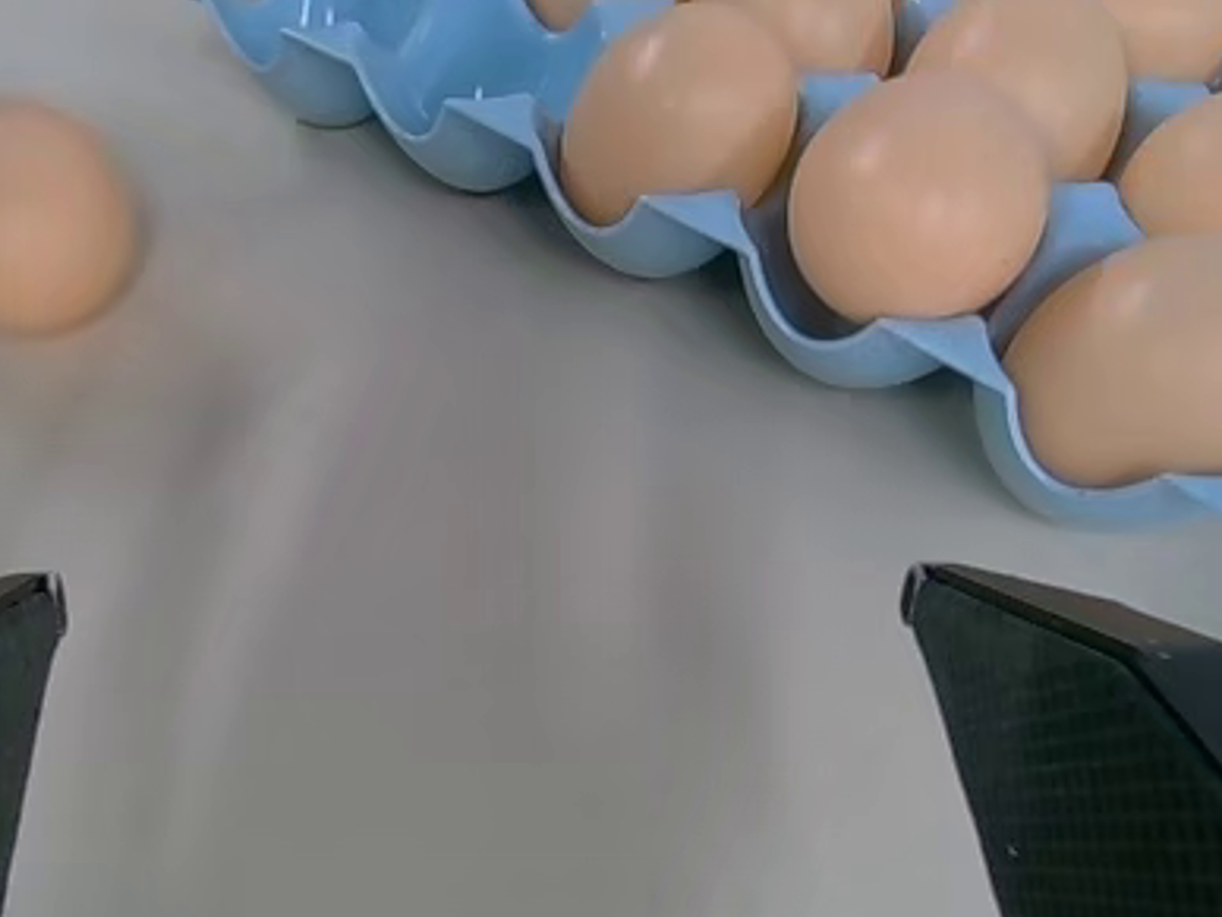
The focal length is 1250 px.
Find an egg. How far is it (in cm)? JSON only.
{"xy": [1179, 354], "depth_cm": 19.4}
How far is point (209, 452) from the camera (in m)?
0.229
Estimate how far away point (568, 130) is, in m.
0.245
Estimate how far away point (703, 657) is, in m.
0.199
